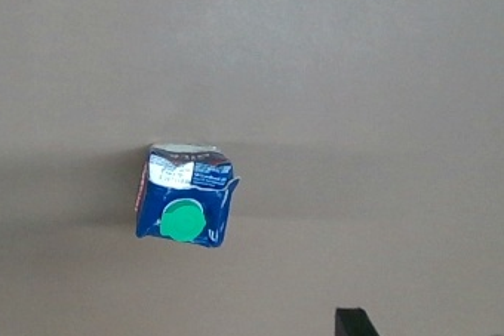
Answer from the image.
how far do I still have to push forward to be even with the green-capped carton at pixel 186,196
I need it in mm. 268 millimetres
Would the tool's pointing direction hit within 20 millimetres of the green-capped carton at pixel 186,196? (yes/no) No
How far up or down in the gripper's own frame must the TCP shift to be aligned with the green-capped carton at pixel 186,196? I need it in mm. 36 millimetres down
